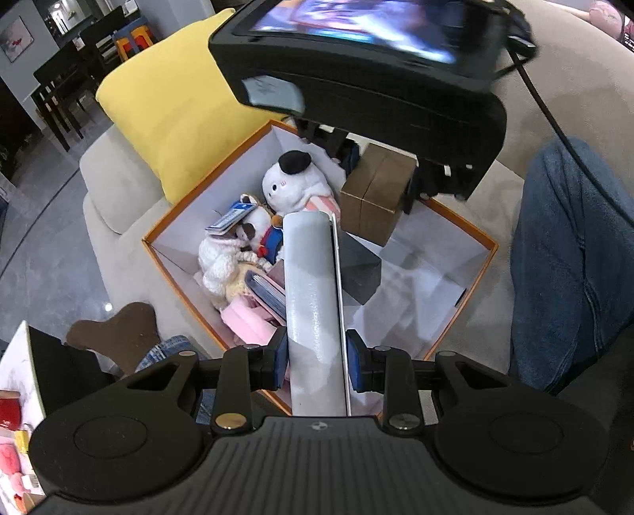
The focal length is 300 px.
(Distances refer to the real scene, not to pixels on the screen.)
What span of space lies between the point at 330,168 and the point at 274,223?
8.4 centimetres

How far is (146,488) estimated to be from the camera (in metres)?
0.035

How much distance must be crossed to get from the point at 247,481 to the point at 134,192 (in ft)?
2.018

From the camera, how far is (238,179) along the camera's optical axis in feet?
1.061

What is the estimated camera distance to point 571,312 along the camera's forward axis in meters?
0.222

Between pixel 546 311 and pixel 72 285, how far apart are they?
1573mm

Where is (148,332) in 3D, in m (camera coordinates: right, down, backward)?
(-0.244, 0.096, -0.370)

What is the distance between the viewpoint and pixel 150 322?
38.0cm

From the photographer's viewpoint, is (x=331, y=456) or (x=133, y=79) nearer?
(x=331, y=456)

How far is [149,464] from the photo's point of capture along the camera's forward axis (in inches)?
1.60

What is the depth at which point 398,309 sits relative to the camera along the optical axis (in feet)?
1.072

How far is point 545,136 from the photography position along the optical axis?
286 millimetres

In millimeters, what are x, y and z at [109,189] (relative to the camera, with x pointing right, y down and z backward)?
(-433, -158, -491)

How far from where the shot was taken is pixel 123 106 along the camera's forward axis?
0.395 metres

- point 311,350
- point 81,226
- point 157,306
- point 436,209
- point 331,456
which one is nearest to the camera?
point 331,456

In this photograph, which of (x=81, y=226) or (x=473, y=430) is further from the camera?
(x=81, y=226)

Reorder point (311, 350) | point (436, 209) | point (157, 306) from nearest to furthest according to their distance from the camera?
point (311, 350) < point (436, 209) < point (157, 306)

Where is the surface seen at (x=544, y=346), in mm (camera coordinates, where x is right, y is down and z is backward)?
(244, 88, -245)

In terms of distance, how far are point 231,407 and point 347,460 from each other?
0.032 m

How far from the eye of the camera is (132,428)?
0.049m

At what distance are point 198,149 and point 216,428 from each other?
0.459m

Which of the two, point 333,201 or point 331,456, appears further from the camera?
point 333,201

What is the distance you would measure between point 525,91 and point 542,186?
0.147 metres
